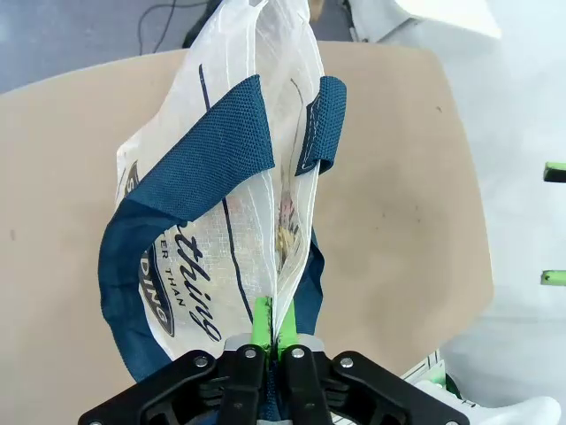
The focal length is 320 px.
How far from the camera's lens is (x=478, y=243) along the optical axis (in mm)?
612

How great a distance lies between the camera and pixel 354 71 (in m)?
0.491

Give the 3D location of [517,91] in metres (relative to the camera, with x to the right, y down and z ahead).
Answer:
(0.747, -0.450, 0.787)

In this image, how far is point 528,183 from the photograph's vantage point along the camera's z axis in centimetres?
83.7

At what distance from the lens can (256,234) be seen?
133 millimetres

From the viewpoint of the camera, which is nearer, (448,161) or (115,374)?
(115,374)

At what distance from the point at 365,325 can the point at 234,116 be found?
1.439ft

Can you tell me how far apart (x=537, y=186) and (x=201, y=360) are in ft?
3.645

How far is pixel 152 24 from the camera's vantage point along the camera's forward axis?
45.69 inches

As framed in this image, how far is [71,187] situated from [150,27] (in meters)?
1.254

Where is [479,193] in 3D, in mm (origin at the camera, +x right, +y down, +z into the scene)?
(426, -80, 626)

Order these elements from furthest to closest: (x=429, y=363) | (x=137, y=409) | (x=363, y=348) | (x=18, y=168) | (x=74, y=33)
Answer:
(x=74, y=33)
(x=429, y=363)
(x=363, y=348)
(x=18, y=168)
(x=137, y=409)

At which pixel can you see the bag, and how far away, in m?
[231, 222], 0.139 m

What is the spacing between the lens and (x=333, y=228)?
460 mm

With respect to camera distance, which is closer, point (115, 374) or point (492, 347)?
point (115, 374)

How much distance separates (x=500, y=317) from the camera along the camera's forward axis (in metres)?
1.045

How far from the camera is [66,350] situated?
315mm

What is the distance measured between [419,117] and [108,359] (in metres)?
0.647
